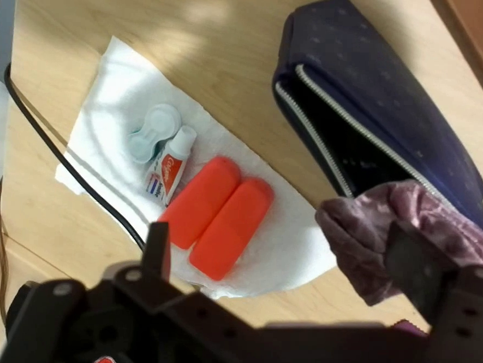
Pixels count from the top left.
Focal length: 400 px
[request] In this image, which is closer: the shiny mauve scrunchie at column 367, row 241 or the red case at column 230, row 229?
[reply] The shiny mauve scrunchie is in front.
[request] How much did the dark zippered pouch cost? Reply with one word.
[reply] Unknown
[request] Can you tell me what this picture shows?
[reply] An open dark zippered pouch and a shiny mauve scrunchie lie on a wooden surface beside a white paper towel holding a contact lens case, a small toothpaste tube and two red objects.
[request] How far away does the small toothpaste tube at column 167, row 172 sit from the point where this was shot? (in cm)
[reply] 37.0 cm or so.
[request] Jaw opening for the red case at column 230, row 229? (in cm)
[reply] Around 3.9 cm, I'd say.
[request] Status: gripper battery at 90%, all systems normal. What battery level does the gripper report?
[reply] The gripper battery is at 90%.
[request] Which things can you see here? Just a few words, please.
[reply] Pouch, scrunchie, paper towel, toothpaste tube, lens case, two red cases, black cable, gripper
